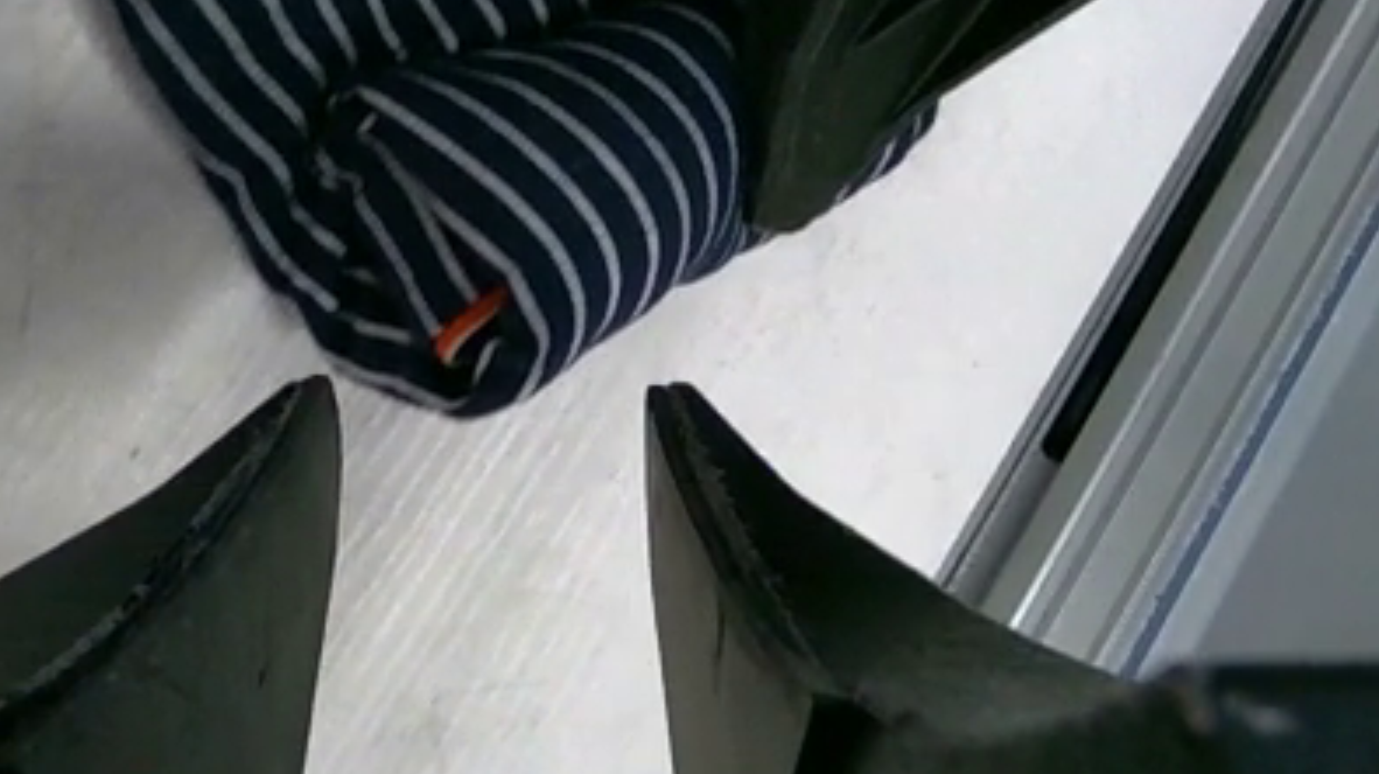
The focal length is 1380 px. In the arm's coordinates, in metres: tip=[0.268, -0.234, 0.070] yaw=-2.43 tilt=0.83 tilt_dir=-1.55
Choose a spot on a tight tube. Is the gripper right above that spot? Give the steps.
Tight tube: pixel (558, 183)
Spot straight below the gripper: (314, 295)
Offset right in the picture: about 0.017 m
Offset up in the picture: about 0.020 m
Picture right, in the arm's axes = (cos(yaw), sin(yaw)) = (cos(-2.43), sin(-2.43)) = (-0.757, -0.653)
Picture up, in the arm's axes = (-sin(yaw), cos(yaw)) = (0.653, -0.757)
Move = offset right * picture right + offset up * picture up = 0.017 * (-0.757, -0.653) + 0.020 * (0.653, -0.757) = (0.000, -0.026) m
Goal = tip + move = (0.268, -0.234) + (0.000, -0.026) = (0.268, -0.260) m
Distance to move = sqrt(0.000^2 + (-0.026)^2) = 0.026 m
Lined up (within 0.02 m)? 0.026 >= 0.02, so no
